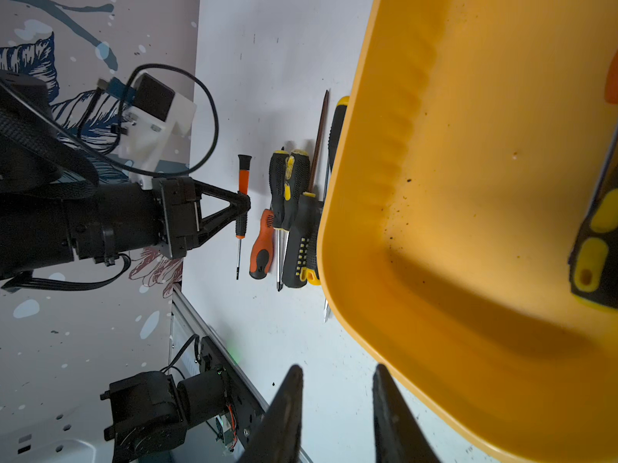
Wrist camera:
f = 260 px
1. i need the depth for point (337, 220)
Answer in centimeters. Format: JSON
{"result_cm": 16.7}
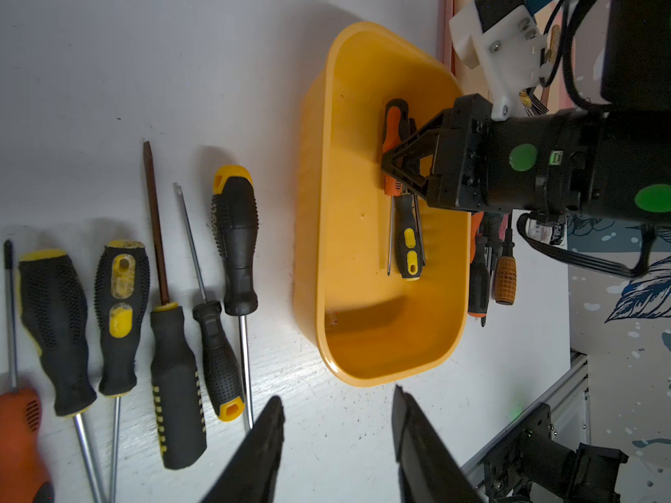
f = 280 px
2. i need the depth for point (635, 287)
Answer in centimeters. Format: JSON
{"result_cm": 55.2}
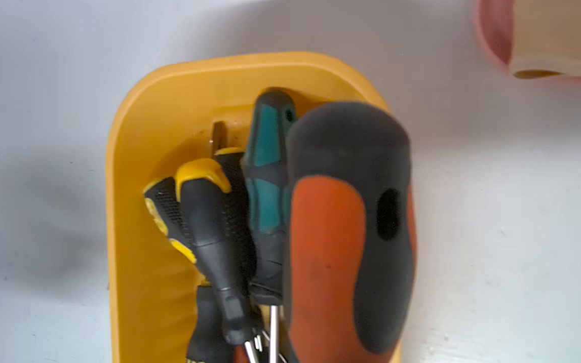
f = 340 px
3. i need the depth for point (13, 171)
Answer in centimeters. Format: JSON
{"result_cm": 34.7}
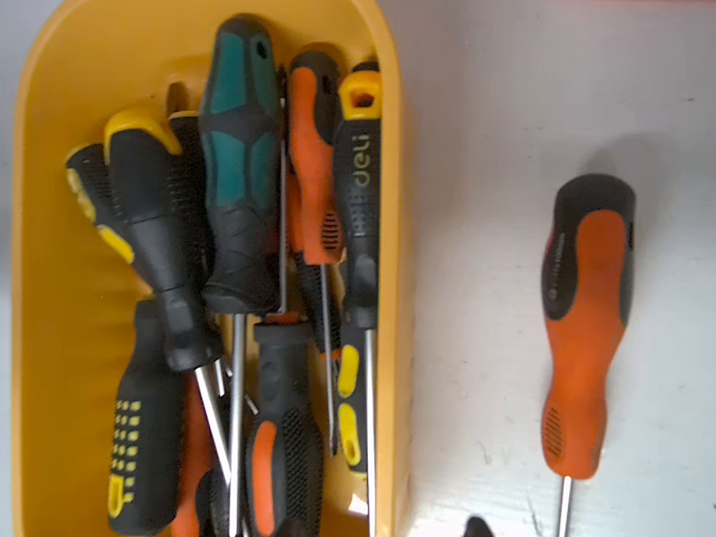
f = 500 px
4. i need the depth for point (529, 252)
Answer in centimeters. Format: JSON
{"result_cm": 19.7}
